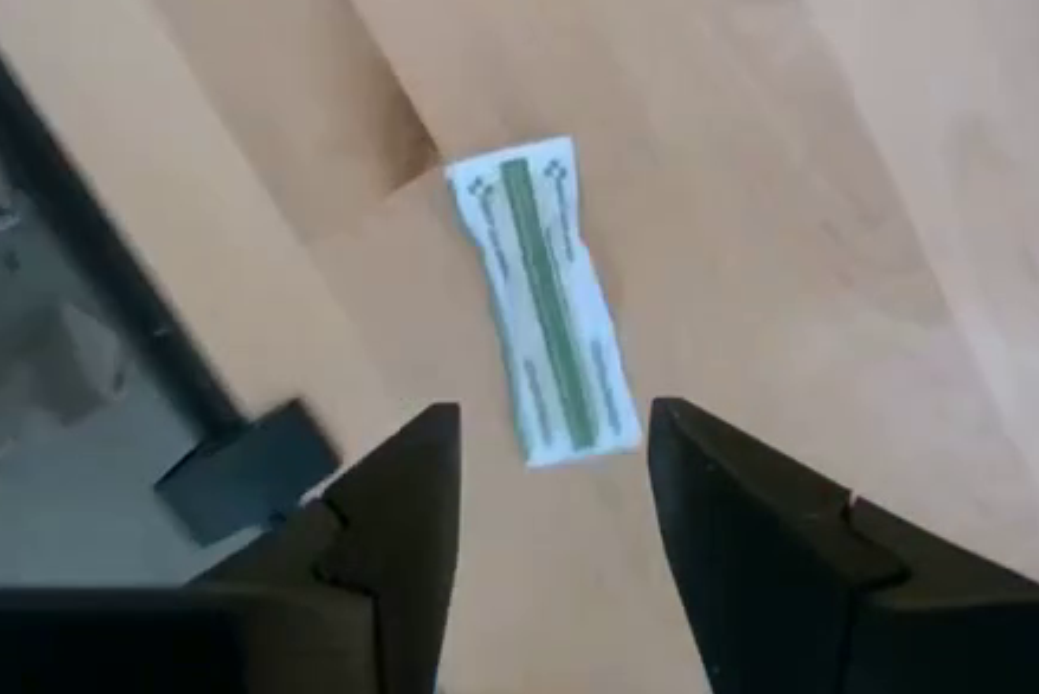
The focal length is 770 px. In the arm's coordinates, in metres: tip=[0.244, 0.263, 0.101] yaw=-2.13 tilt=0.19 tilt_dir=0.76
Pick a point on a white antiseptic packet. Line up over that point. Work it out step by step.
White antiseptic packet: pixel (514, 185)
Spot straight below the gripper: (590, 257)
Error right in the picture ≈ -0.020 m
Error up in the picture ≈ 0.018 m
Picture right, in the arm's axes = (cos(yaw), sin(yaw)) = (cos(-2.13), sin(-2.13)) = (-0.531, -0.848)
Picture up, in the arm's axes = (-sin(yaw), cos(yaw)) = (0.848, -0.531)
Move = error right * picture right + error up * picture up = -0.020 * (-0.531, -0.848) + 0.018 * (0.848, -0.531) = (0.026, 0.007) m
Goal = tip + move = (0.244, 0.263) + (0.026, 0.007) = (0.270, 0.270) m
Length of the move = sqrt(0.026^2 + 0.007^2) = 0.027 m
Lined up before moving (within 0.02 m)? 0.027 >= 0.02, so no
